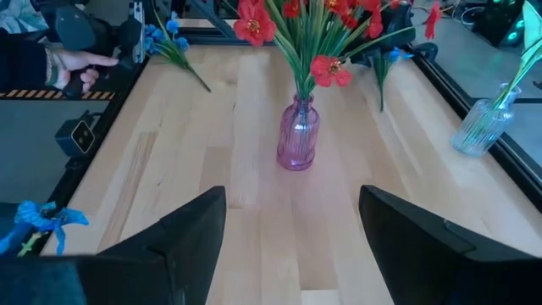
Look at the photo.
Move the jaws to point at the blue flower stem at pixel (x=27, y=246): how far each way, in m? Format: JSON Positive means right and up.
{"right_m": -0.320, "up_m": -0.179}
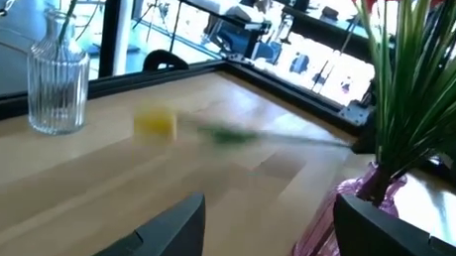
Move the jaws to point at the vase at pixel (x=57, y=59): how far each way, in m? Format: JSON Count right and up as positive.
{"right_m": -0.192, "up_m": 0.035}
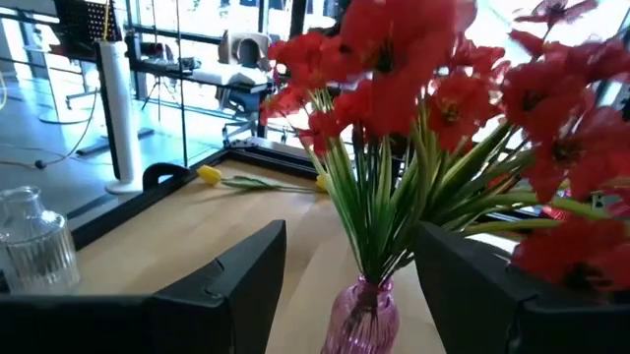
Move the jaws to point at the vase at pixel (x=364, y=324): how far each way, in m? Format: JSON Positive means right and up.
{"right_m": 0.028, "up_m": -0.149}
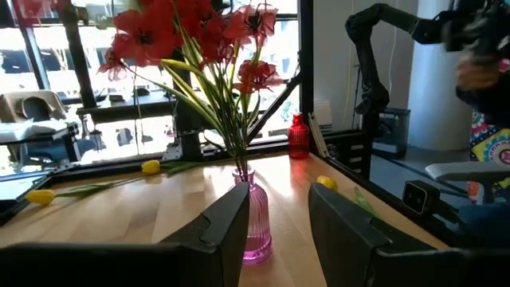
Move the jaws to point at the vase at pixel (x=257, y=249): how far each way, in m? Format: JSON Use signs: + is right and up.
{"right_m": -0.011, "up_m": -0.198}
